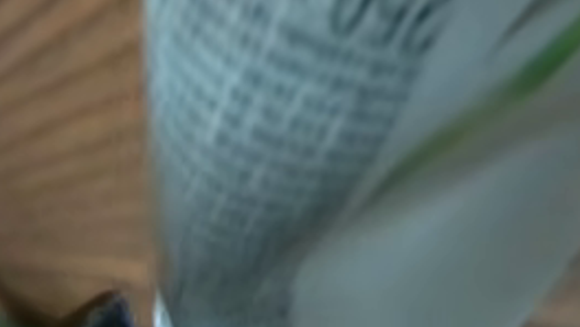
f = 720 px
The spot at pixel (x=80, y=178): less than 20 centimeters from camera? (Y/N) Y
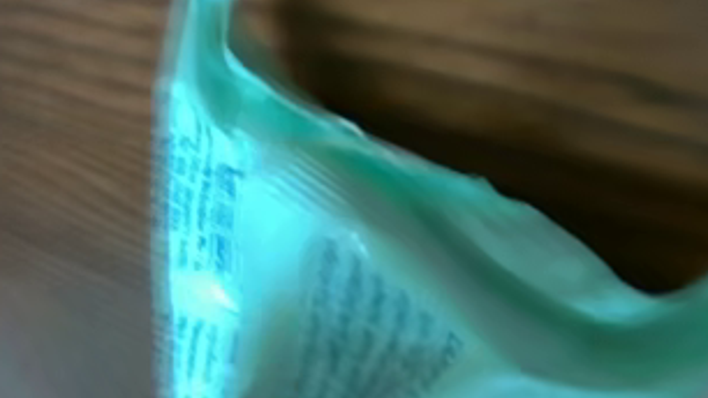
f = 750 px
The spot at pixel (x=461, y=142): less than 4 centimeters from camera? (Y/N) N
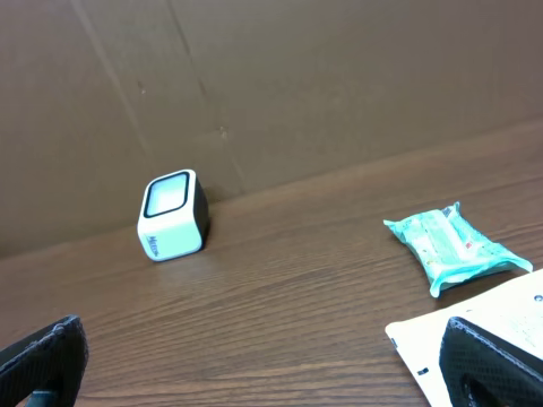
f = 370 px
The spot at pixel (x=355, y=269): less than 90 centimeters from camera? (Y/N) Y
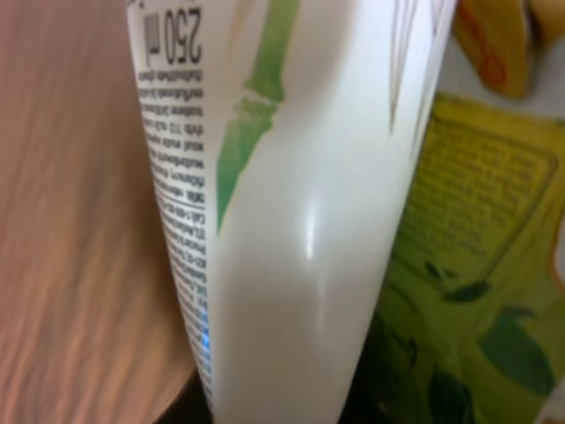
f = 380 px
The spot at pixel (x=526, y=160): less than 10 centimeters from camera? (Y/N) Y
